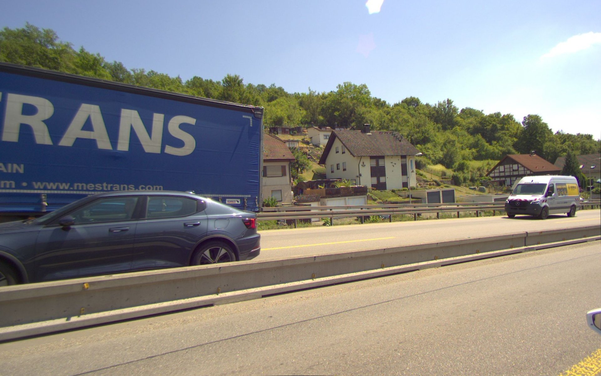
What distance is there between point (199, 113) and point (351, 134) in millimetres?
46265

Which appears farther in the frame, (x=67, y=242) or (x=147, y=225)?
(x=147, y=225)

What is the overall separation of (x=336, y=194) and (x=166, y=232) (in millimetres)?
34210

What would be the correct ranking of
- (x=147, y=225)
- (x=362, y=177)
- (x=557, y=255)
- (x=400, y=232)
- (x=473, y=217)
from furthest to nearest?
(x=362, y=177) → (x=473, y=217) → (x=400, y=232) → (x=557, y=255) → (x=147, y=225)

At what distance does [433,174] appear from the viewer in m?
66.6

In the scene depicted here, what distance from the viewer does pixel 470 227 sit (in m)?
12.8

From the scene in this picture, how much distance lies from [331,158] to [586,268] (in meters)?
49.5

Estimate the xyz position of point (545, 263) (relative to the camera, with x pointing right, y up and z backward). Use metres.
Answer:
(5.08, -1.47, -6.46)

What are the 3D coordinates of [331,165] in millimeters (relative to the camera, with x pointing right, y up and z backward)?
(5185, 4263, -55456)

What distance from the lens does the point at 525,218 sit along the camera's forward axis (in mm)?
16869

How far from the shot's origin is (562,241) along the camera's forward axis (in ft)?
31.0

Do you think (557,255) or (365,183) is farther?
(365,183)

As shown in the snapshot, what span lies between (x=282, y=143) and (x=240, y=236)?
4.53 m

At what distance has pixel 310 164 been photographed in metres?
52.9

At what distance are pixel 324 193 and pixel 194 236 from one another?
108 feet

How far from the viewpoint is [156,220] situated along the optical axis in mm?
4549

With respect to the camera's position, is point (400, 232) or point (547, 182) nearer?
point (400, 232)

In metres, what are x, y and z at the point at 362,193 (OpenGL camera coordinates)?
(7.64, -0.43, -39.86)

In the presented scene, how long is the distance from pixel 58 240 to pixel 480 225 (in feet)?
48.0

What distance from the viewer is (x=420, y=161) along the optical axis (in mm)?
73819

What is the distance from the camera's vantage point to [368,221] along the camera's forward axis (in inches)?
600

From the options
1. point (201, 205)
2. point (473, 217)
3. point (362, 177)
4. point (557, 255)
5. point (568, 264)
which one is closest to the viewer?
point (201, 205)

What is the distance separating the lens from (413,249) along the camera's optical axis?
6.11 metres
